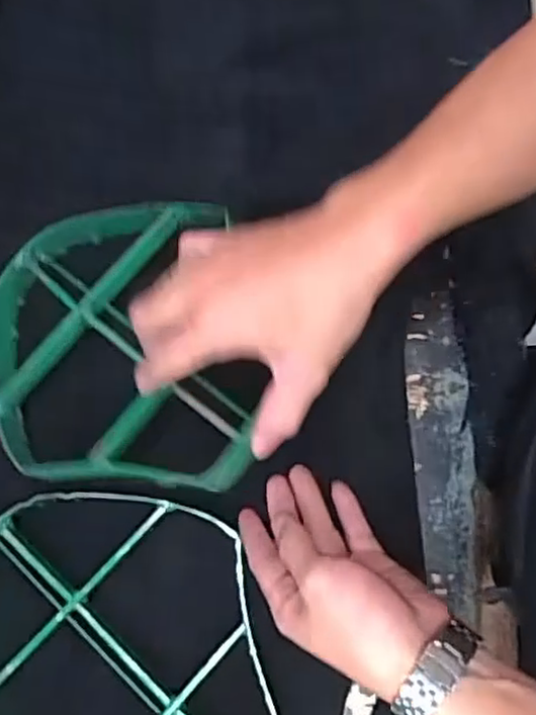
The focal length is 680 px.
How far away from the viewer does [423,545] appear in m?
0.508

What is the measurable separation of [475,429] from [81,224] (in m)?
0.331

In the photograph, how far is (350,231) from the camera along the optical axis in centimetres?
36.1

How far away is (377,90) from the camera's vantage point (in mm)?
562

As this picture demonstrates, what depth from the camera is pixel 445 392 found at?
531mm

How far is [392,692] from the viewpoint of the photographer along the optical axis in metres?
0.351

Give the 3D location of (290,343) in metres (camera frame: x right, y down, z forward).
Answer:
(0.013, -0.009, 0.374)

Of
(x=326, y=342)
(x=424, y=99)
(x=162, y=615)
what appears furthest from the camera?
(x=424, y=99)

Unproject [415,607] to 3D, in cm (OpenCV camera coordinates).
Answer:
(8.2, 13.6, 37.6)

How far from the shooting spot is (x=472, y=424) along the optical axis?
20.60 inches

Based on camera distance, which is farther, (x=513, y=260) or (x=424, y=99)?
(x=424, y=99)

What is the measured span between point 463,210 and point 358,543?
0.734ft

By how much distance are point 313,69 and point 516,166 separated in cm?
24.9

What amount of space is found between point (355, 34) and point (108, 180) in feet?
0.788

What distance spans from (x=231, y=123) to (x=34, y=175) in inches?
6.46

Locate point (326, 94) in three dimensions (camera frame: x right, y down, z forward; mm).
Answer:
(50, -221, 560)

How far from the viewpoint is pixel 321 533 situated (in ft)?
1.488

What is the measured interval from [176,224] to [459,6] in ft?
1.084

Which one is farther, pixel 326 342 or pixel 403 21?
pixel 403 21

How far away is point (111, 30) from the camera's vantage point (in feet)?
1.794

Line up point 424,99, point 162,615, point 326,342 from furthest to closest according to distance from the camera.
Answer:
point 424,99 > point 162,615 > point 326,342

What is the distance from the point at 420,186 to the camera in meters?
0.360
